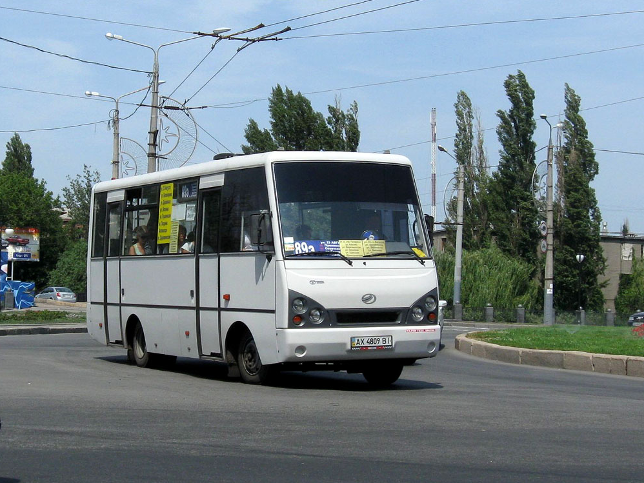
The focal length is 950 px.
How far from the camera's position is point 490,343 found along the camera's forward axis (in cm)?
1883

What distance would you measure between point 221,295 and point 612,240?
69.0 m

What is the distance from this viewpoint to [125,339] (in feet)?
48.7

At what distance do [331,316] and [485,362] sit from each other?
700 centimetres

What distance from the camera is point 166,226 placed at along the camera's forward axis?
44.4 feet

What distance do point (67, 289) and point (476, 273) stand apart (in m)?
29.5

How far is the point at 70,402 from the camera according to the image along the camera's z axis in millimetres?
9369

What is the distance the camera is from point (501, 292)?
166 feet

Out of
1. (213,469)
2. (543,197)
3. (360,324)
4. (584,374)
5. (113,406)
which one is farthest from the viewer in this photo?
(543,197)

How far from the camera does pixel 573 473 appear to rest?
6.04m

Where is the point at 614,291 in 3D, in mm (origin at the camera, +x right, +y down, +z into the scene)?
(23421, 4028, 75986)

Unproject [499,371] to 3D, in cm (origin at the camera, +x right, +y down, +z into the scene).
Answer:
(278, 205, 1490)

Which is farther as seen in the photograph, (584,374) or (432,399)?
(584,374)

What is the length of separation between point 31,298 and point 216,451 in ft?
155

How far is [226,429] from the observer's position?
7.65 m

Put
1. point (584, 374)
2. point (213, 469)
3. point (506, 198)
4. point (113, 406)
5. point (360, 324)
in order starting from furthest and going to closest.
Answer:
point (506, 198)
point (584, 374)
point (360, 324)
point (113, 406)
point (213, 469)

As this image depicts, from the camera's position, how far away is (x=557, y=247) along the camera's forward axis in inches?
2277

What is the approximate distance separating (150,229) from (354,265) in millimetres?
4272

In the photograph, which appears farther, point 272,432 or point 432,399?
point 432,399

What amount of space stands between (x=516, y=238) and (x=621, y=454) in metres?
51.9

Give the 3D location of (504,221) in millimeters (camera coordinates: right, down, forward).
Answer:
(11146, -1223, 58055)

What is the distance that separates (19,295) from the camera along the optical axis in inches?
1995

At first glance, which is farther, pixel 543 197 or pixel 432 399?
pixel 543 197
